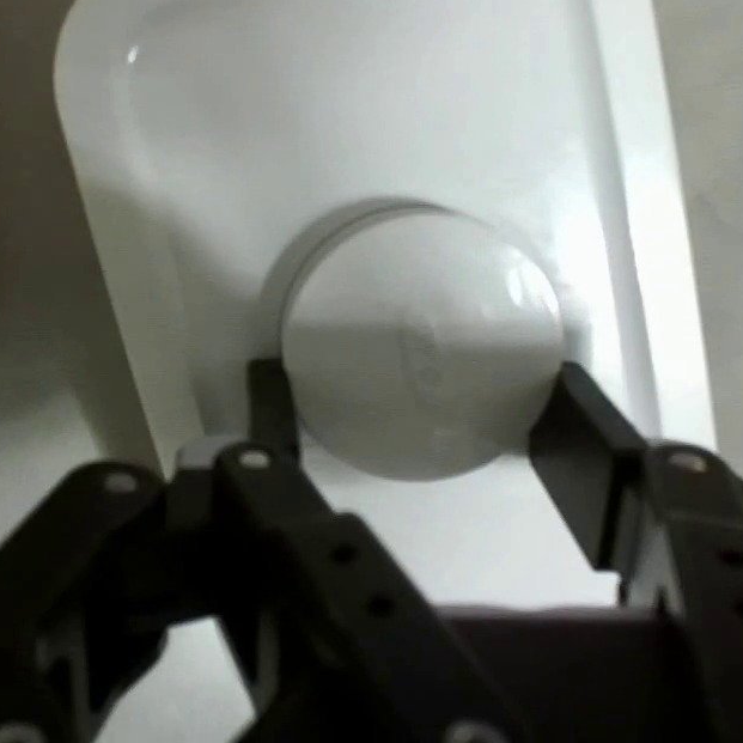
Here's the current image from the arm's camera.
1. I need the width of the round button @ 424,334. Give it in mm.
roughly 50 millimeters
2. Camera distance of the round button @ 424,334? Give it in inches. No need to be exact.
roughly 6 inches
